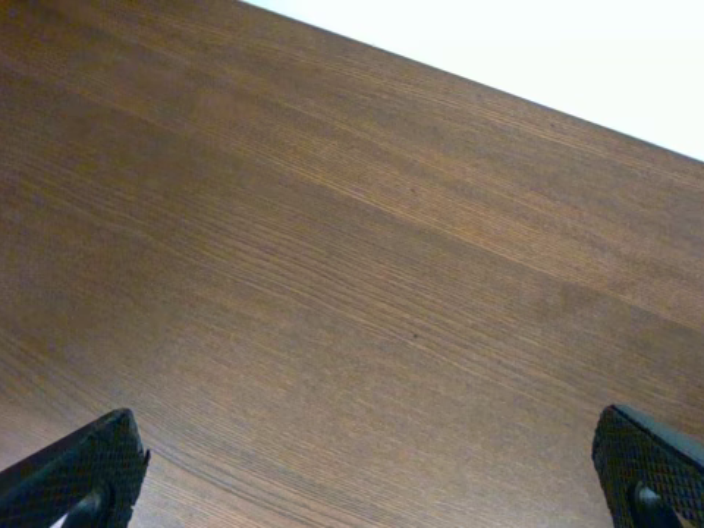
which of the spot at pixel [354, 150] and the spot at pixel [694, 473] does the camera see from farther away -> The spot at pixel [354, 150]
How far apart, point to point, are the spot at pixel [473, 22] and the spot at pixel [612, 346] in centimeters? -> 28.9 centimeters
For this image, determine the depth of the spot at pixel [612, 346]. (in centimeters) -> 38.9 centimeters
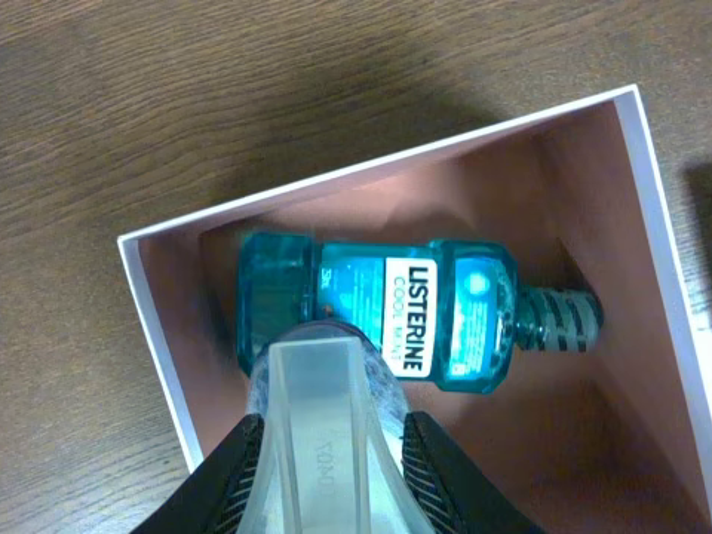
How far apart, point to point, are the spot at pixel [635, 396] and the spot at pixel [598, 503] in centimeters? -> 6.1 centimeters
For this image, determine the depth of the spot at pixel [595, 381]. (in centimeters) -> 27.1 centimeters
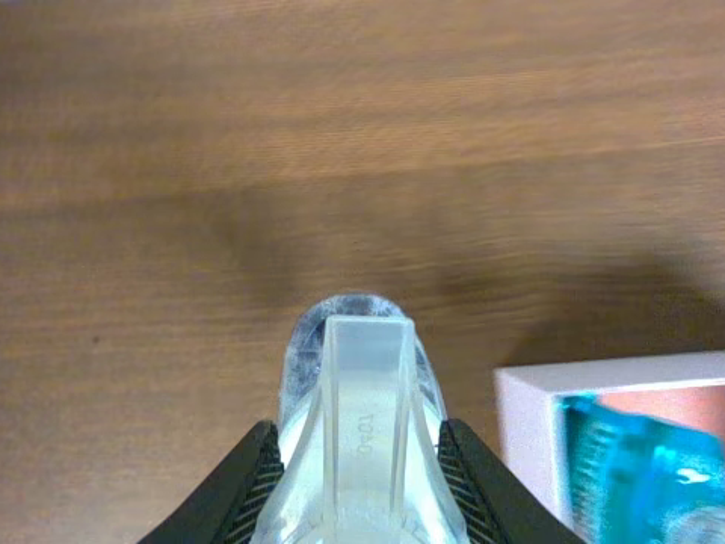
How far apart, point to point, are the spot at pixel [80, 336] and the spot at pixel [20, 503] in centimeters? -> 11.1 centimeters
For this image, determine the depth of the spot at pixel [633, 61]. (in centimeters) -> 33.1 centimeters
